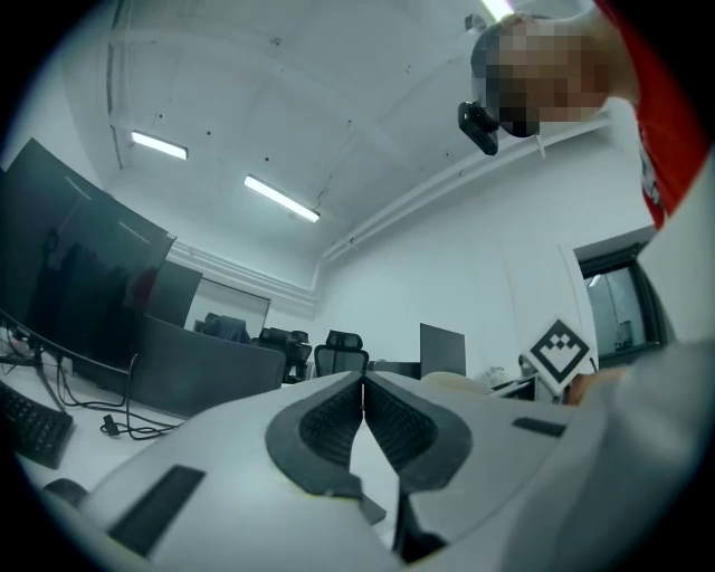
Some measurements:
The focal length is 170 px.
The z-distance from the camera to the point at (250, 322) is 290.7 cm.
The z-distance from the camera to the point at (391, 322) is 202.0 cm.
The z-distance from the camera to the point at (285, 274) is 333.1 cm.
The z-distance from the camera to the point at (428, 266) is 188.5 cm.
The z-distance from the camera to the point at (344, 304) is 284.7 cm.
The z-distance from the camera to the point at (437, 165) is 186.6 cm.
